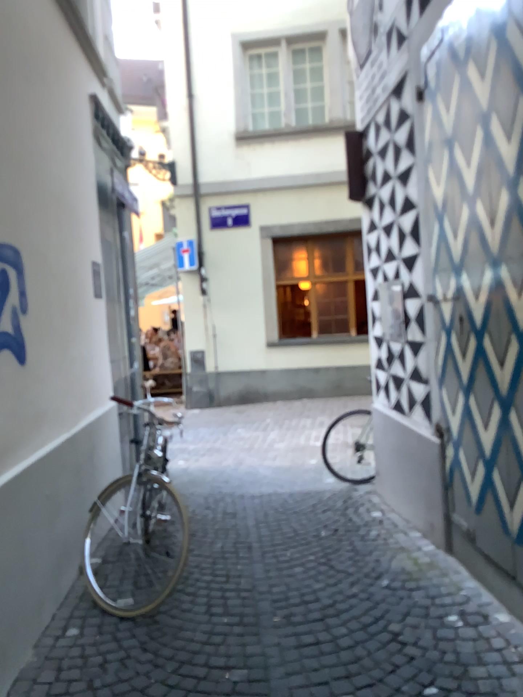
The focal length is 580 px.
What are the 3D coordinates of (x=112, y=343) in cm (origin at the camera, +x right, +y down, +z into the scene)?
(-127, 2, 492)

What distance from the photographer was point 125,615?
2.69 meters

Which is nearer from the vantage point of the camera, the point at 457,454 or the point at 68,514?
the point at 457,454

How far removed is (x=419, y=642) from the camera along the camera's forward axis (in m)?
2.43

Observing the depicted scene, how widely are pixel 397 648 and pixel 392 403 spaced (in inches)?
78.0

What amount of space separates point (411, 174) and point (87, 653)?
2980mm

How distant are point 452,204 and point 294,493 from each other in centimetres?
285

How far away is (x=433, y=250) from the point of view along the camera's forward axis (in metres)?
3.16

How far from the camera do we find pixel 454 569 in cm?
302

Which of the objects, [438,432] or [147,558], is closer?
[147,558]

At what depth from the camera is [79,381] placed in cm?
373

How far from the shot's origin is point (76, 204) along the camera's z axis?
3.93 metres

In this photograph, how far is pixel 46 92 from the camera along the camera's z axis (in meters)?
3.31

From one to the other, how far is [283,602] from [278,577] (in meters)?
0.29

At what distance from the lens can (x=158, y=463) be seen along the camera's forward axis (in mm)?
3199

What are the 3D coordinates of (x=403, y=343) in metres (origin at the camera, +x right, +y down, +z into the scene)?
(0.95, 0.01, 3.85)

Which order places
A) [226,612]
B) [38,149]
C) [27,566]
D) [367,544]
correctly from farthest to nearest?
1. [367,544]
2. [38,149]
3. [226,612]
4. [27,566]

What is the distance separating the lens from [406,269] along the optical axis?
3.65m

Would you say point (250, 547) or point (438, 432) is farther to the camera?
point (250, 547)

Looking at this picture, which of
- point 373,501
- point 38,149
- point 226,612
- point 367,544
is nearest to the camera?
point 226,612

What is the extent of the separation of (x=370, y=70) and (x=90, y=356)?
9.40ft

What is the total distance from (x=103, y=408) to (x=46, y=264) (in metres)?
1.57

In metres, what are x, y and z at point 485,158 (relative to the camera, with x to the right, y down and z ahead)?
(0.95, -0.78, 2.44)
